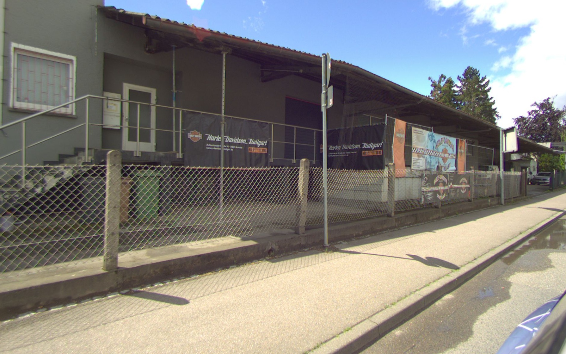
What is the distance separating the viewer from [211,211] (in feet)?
26.5

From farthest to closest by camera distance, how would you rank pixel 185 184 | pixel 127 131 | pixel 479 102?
pixel 479 102 > pixel 127 131 > pixel 185 184

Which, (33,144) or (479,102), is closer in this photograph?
(33,144)

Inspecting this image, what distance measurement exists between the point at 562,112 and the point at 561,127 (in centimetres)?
439

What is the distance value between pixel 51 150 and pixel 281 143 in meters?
7.35

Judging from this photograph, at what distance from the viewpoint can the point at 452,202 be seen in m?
11.8

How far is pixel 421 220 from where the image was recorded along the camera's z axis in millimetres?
8589

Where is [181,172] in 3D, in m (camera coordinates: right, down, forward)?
(-3.06, -0.12, 9.42)

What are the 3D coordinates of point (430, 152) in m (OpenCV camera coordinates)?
(5.36, -0.88, 11.54)

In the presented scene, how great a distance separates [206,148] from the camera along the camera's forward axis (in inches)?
319

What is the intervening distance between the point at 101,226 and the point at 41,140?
2892mm

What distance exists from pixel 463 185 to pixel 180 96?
9.76 m

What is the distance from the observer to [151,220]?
679 cm

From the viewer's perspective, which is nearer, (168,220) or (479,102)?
(168,220)

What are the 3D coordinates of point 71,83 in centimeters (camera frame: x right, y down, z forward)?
(-517, -219, 752)

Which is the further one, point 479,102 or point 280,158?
point 479,102

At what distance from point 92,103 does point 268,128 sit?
4.74 meters

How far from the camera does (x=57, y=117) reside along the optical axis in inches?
286

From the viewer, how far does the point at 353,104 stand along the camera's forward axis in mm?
15378

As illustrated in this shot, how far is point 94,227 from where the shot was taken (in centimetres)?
593

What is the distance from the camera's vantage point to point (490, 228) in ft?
25.5

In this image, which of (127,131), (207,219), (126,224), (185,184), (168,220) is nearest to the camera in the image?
(126,224)

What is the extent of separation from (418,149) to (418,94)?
2.38m
